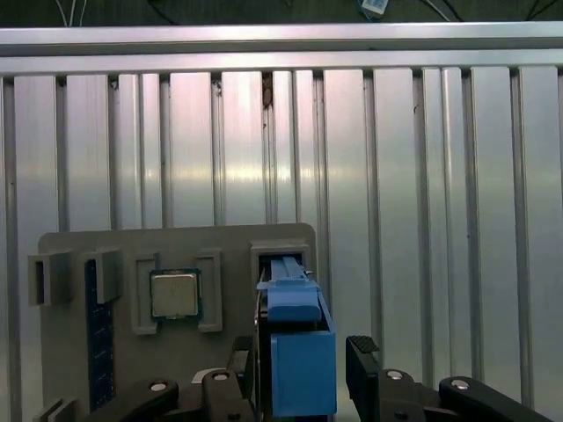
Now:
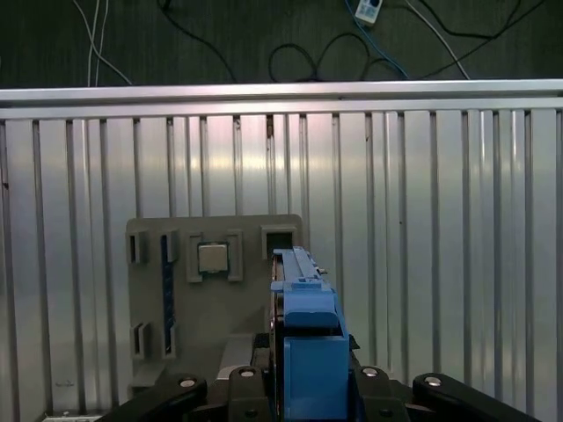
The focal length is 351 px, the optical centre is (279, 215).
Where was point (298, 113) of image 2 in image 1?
[311, 70]
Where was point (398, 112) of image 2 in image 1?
[462, 68]
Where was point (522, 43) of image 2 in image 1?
hidden
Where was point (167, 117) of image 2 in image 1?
[109, 75]
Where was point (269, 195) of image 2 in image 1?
[266, 196]
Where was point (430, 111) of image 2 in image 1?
[510, 67]
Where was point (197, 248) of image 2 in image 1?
[149, 279]
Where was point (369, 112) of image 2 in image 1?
[419, 69]
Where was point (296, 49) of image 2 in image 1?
hidden
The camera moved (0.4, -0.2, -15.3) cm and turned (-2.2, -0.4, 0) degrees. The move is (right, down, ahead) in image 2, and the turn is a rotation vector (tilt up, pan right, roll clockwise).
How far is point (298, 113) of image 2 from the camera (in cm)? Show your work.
In image 1: (311, 70)
Lens distortion: small
Corrected for the turn = (311, 70) rotated by (2.2, 0.4, 0) degrees = (314, 54)
Disparity in y = 54 − 113 = -59 px
Pixels from centre = 54 − 215 = -161 px
Depth = (focal length × move down − pixels from centre × move ahead) ÷ disparity = (351 × (-0.2) − (-161) × (-15.3)) ÷ (-59) = (-70.2 − 2463.3) ÷ (-59) = -2533.5 ÷ (-59) = 42.9 cm
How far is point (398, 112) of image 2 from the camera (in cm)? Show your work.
In image 1: (462, 68)
Lens distortion: small
Corrected for the turn = (462, 68) rotated by (2.2, 0.4, 0) degrees = (468, 51)
Disparity in x = 468 − 398 = 70 px
Pixels from centre = 468 − 279 = 189 px
Depth = (focal length × move right − pixels from centre × move ahead) ÷ disparity = (351 × 0.4 − 189 × (-15.3)) ÷ 70 = (140.4 − (-2891.7)) ÷ 70 = 3032.1 ÷ 70 = 43.3 cm
